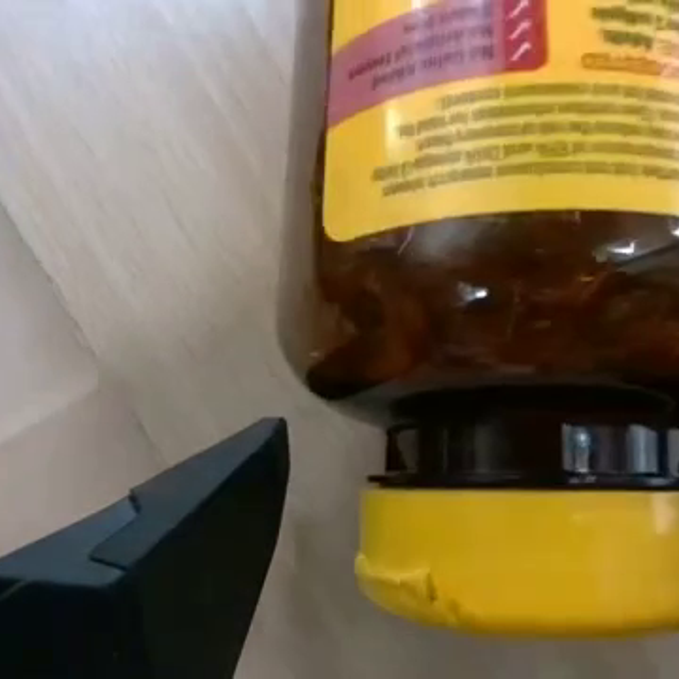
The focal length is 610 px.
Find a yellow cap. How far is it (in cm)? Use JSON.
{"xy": [504, 563], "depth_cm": 6.4}
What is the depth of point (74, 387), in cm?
16.0
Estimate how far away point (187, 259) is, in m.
0.128
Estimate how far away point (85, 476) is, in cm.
15.6
